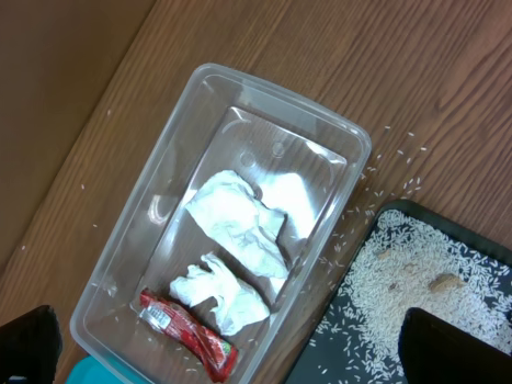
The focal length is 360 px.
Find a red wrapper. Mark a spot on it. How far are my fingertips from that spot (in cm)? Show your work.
Where the fingertips would meet: at (227, 326), depth: about 9.5 cm
Red wrapper: at (163, 314), depth: about 41.4 cm
Ahead = object depth - fingertip depth = 41.4 - 9.5 = 31.9 cm
Right of the fingertips: about -7.5 cm
Down from the fingertips: about 10.3 cm
Distance = sqrt(ahead^2 + right^2 + down^2) = sqrt(31.9^2 + (-7.5)^2 + 10.3^2) = 34.4 cm
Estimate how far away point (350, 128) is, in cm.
30.7
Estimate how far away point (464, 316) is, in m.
0.357
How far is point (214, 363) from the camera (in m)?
0.407
